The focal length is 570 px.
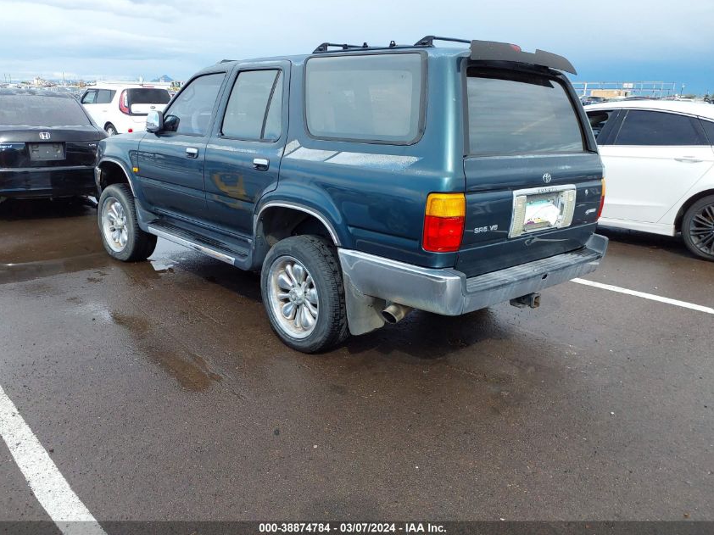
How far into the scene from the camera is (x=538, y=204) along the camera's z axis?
341cm

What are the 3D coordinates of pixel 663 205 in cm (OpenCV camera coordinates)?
(352, -71, 650)

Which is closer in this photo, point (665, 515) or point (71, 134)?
point (665, 515)

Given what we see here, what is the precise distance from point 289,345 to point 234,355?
377 mm

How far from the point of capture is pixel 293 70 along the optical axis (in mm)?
3884

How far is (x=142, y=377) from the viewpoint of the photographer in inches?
139

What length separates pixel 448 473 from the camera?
8.90 feet

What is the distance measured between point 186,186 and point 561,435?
343 centimetres

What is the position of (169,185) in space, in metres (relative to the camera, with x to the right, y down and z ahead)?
(-1.65, -0.72, 4.96)

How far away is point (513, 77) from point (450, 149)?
93 centimetres

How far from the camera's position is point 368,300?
3492 mm

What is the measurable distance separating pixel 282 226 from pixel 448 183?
1588mm

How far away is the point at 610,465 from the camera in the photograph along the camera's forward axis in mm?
2786

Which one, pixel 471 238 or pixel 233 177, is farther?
pixel 233 177

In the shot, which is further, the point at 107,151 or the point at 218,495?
the point at 107,151

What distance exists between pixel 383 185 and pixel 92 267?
3.83 m

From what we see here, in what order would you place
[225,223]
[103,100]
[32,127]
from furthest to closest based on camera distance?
[103,100]
[32,127]
[225,223]

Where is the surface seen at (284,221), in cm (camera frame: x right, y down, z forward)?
(-52, -33, 408)

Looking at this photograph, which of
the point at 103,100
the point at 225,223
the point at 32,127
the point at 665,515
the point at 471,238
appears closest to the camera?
the point at 665,515

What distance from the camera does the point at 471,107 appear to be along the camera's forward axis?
3178 mm

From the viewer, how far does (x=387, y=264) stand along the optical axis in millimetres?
3193

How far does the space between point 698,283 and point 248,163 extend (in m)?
4.51

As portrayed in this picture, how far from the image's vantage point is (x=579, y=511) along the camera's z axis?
248 cm
